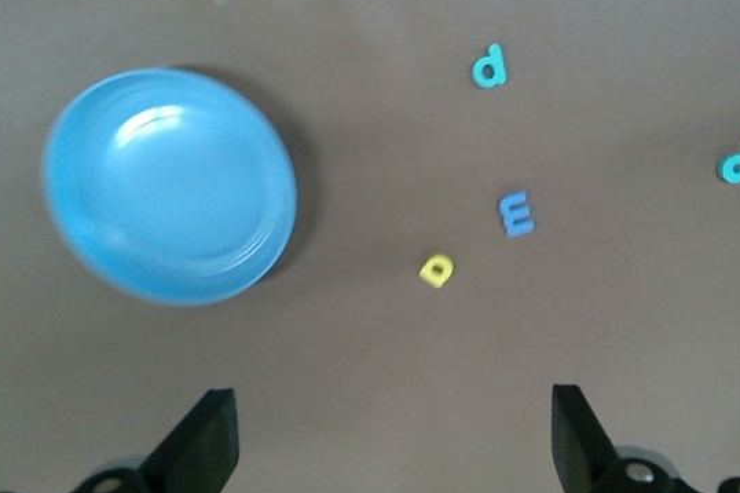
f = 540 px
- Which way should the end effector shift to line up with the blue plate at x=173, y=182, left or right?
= left
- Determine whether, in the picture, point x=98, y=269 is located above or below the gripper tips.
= above
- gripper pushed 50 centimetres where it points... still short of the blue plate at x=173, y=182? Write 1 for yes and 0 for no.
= 0
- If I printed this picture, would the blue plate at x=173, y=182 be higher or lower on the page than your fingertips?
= higher
